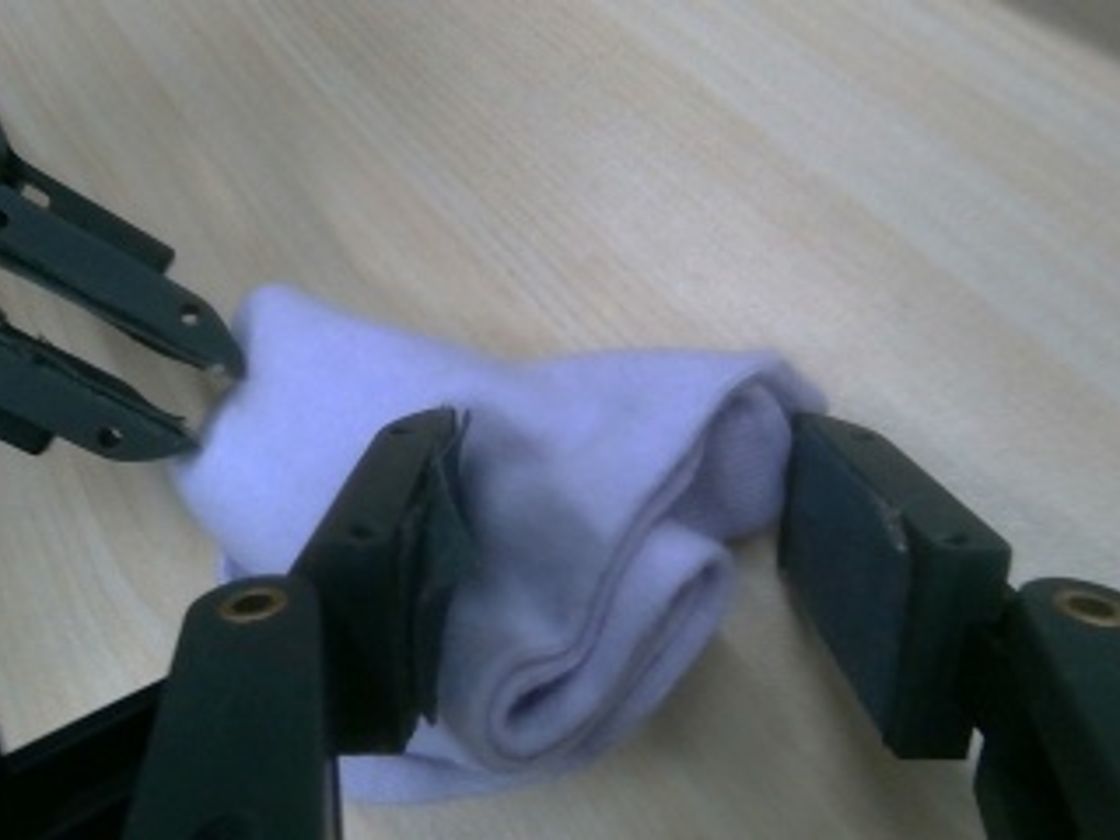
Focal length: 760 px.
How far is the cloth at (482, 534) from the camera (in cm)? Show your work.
Physical span ≈ 5.5 cm
Opposite edges: (446, 796), (507, 363)
Span in the image = sqrt((507 - 446)^2 + (796 - 363)^2) = 437 px
Depth = focal length * physical span / span in the image = 760 * 5.5 / 437 = 9.6 cm
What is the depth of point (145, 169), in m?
0.177
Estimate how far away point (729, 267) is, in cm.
12.8
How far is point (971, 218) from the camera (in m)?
0.119
